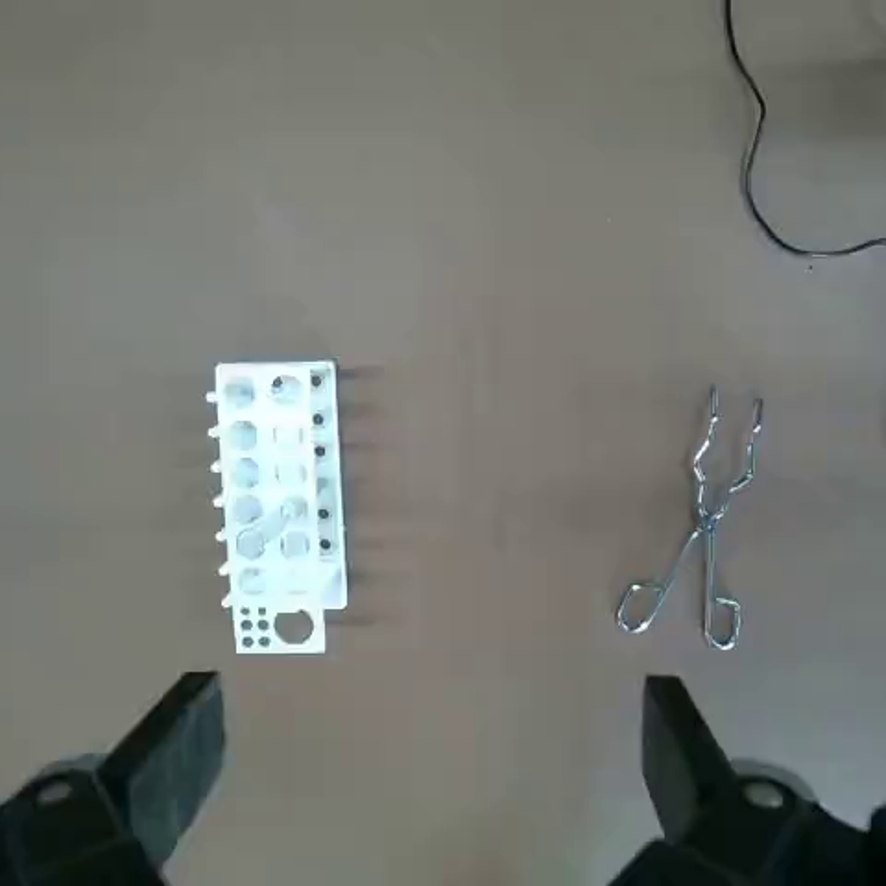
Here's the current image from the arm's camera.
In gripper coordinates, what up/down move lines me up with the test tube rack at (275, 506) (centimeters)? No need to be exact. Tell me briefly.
Go 4 cm down.
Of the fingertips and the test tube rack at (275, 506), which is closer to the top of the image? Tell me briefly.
The test tube rack at (275, 506) is nearer the top of the image than the fingertips.
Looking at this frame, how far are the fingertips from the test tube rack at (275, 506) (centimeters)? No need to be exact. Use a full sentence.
The Euclidean distance from the gripper fingertips to the test tube rack at (275, 506) is 41 cm.
